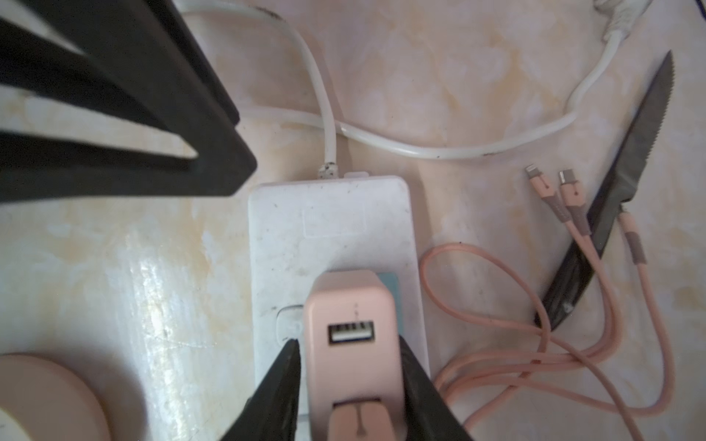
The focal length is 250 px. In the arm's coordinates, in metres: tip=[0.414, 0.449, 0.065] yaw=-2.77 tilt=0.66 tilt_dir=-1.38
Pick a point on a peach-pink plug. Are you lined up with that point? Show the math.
Peach-pink plug: at (350, 305)
Spot straight below the gripper: (345, 352)
Gap right in the picture ≈ -0.003 m
Gap up in the picture ≈ 0.019 m
Picture right, in the arm's axes = (cos(yaw), sin(yaw)) = (cos(-2.77), sin(-2.77)) = (-0.932, -0.363)
Picture up, in the arm's axes = (-sin(yaw), cos(yaw)) = (0.363, -0.932)
Move = gap right × picture right + gap up × picture up = -0.003 × (-0.932, -0.363) + 0.019 × (0.363, -0.932) = (0.010, -0.017) m
Target = tip + move = (0.414, 0.449) + (0.010, -0.017) = (0.424, 0.432) m
Length of the move = √(0.010² + (-0.017)²) = 0.01972 m
Lined up (within 0.02 m)? 0.01972 < 0.02, so yes
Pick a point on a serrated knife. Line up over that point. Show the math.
Serrated knife: at (626, 164)
Spot straight below the gripper: (345, 352)
Gap right in the picture ≈ 0.193 m
Gap up in the picture ≈ 0.093 m
Picture right, in the arm's axes = (cos(yaw), sin(yaw)) = (cos(-2.77), sin(-2.77)) = (-0.932, -0.363)
Picture up, in the arm's axes = (-sin(yaw), cos(yaw)) = (0.363, -0.932)
Move = gap right × picture right + gap up × picture up = 0.193 × (-0.932, -0.363) + 0.093 × (0.363, -0.932) = (-0.146, -0.157) m
Target = tip + move = (0.414, 0.449) + (-0.146, -0.157) = (0.268, 0.292) m
Length of the move = √((-0.146)² + (-0.157)²) = 0.214 m
Lined up to begin with (within 0.02 m)? 0.214 ≥ 0.02, so no
